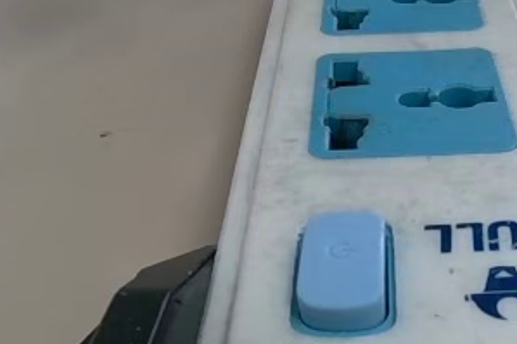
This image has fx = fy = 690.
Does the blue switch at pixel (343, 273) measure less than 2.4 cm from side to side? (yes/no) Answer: yes
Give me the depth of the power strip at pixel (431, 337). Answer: Roughly 8.0 cm.
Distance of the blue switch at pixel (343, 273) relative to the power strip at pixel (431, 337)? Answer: About 1.3 cm, straight-line.
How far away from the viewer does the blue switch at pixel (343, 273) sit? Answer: About 8.4 cm.
